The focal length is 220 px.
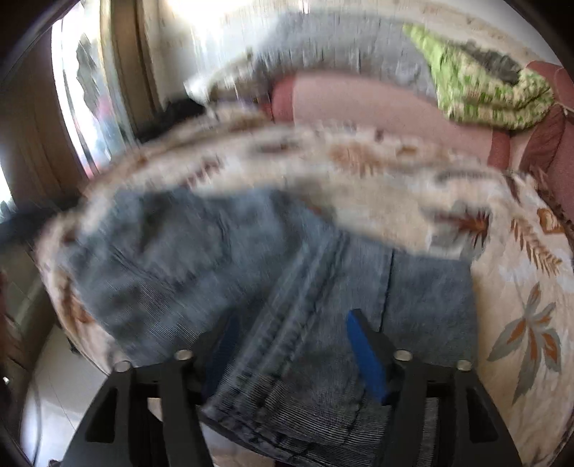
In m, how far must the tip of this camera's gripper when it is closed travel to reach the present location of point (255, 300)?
0.052

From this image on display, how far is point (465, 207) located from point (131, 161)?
2.434 ft

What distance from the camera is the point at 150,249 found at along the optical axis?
197 millimetres

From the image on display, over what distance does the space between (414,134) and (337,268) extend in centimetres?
54.5

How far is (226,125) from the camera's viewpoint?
1.857ft

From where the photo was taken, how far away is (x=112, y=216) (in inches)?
9.27

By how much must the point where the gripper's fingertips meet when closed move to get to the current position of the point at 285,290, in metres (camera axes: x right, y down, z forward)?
(-0.006, -0.007, 0.049)

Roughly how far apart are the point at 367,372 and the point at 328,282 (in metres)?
0.098

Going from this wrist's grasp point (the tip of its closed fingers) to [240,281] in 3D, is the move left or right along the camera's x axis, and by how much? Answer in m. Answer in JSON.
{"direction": "left", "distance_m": 0.045}

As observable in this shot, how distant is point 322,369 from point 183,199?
24.9 centimetres

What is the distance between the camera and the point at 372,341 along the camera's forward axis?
3.33 inches

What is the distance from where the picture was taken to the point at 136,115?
0.833 meters

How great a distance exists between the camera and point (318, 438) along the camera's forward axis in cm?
8.6

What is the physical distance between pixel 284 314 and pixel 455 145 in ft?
2.104

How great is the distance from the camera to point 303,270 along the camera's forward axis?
191 millimetres

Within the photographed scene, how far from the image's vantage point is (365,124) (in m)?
0.525

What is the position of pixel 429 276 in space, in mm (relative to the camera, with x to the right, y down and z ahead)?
(116, 19, 158)

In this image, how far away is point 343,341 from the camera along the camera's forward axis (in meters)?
0.140

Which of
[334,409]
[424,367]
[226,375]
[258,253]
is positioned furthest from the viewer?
[258,253]

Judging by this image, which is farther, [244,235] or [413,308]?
[244,235]

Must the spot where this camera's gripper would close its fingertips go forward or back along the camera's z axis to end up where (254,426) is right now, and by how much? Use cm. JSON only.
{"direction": "back", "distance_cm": 3.1}

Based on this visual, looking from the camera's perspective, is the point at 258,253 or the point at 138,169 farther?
the point at 138,169

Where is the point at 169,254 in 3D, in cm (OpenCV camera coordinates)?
(-12.1, 0.1, 19.8)

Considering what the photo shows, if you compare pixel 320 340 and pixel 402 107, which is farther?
pixel 402 107

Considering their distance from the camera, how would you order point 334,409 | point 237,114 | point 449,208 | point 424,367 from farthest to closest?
point 237,114 > point 449,208 > point 334,409 > point 424,367

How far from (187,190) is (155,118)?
66.0 cm

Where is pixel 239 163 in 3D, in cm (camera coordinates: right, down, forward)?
(-9.9, -17.1, 39.1)
